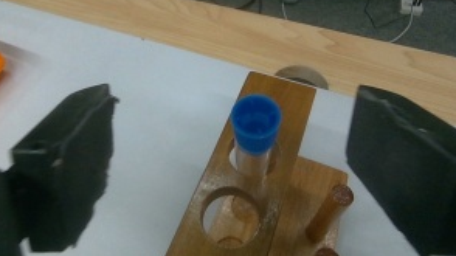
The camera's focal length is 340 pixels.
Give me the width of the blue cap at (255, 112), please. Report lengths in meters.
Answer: 0.015 m
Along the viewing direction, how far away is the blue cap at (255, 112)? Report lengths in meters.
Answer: 0.114 m
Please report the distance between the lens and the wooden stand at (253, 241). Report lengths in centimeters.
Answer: 12.4 cm
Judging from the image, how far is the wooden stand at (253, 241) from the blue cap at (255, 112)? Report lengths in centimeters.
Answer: 5.0 cm
